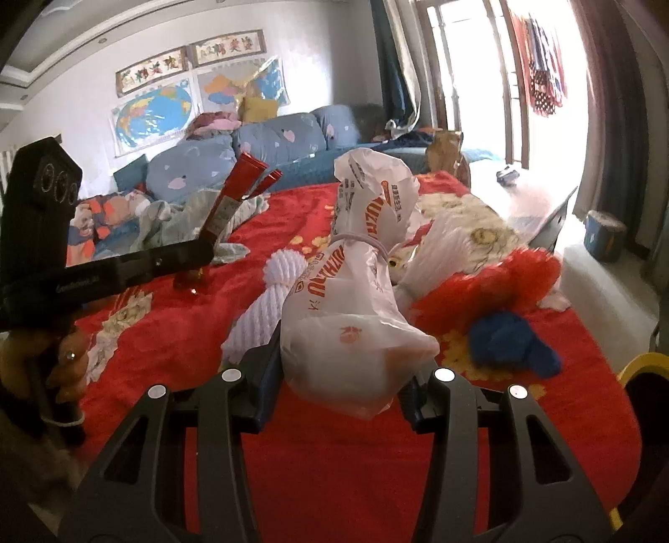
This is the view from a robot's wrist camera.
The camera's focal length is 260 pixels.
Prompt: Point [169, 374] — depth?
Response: 20.2 centimetres

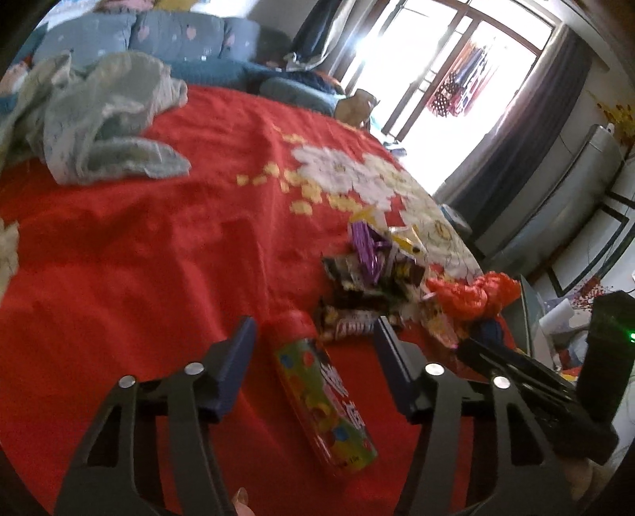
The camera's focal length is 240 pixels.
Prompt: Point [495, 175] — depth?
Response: 143.6 centimetres

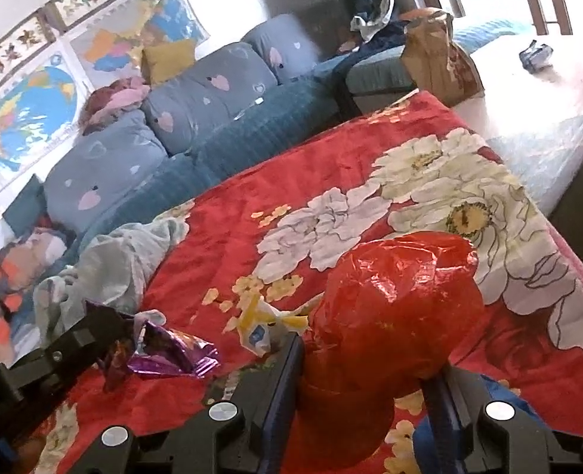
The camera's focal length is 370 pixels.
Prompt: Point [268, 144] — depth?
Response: 193.4 centimetres

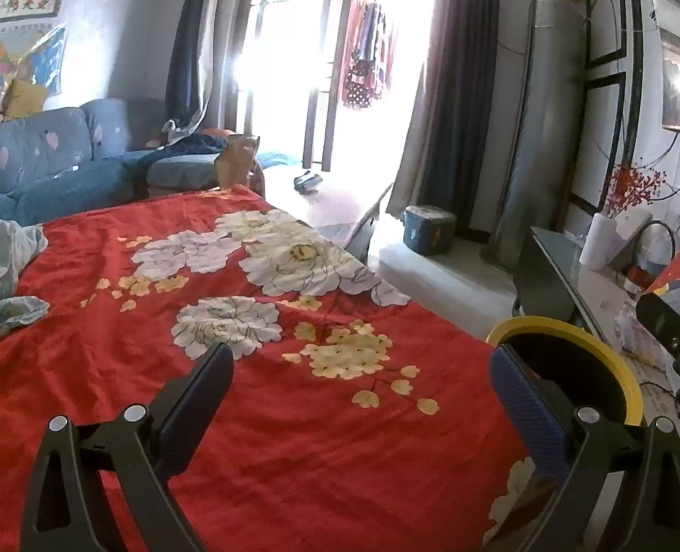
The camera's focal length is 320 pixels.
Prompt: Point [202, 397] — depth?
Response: 8.4 centimetres

